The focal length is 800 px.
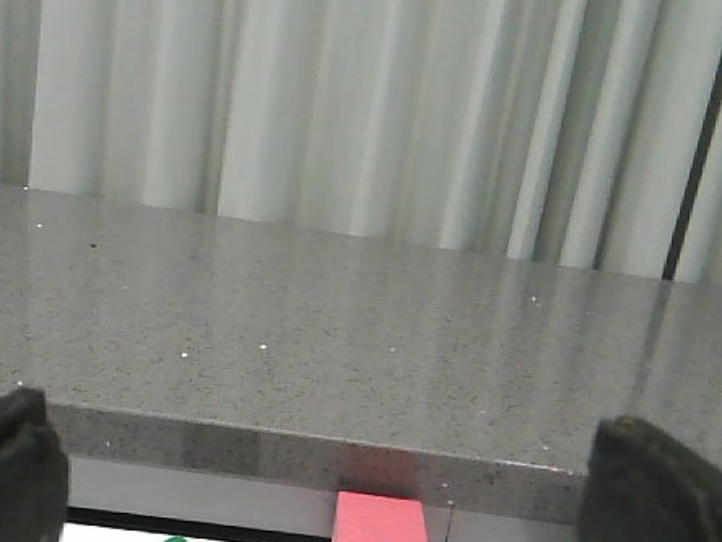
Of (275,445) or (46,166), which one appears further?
(46,166)

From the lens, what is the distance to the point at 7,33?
111.9 cm

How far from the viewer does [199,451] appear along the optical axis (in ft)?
1.880

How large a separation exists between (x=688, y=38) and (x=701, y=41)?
1.7 centimetres

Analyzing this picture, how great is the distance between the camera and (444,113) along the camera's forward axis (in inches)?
44.87

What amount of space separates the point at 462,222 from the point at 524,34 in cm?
27.3

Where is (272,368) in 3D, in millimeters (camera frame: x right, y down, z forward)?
(-74, 82, 666)

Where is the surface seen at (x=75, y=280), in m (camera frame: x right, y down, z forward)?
(-0.288, 0.010, 0.801)

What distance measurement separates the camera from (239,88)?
1.111m

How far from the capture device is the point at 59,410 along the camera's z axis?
560mm

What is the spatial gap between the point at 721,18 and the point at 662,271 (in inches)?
14.18

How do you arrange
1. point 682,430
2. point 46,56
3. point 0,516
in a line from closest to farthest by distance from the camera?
point 0,516 → point 682,430 → point 46,56

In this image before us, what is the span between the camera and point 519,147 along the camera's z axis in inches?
45.95

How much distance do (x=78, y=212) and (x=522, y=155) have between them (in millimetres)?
628

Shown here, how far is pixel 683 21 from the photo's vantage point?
1117 millimetres

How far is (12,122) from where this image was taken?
45.87 inches

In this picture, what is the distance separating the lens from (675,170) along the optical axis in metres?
1.162

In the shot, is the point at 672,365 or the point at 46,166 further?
the point at 46,166

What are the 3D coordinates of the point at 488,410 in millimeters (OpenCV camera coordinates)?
(104, 114, 652)

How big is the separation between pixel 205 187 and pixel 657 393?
71.1 cm

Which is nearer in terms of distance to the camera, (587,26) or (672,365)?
(672,365)

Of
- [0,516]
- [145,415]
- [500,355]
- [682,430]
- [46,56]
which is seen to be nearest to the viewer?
[0,516]

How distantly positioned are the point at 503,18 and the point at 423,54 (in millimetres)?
117
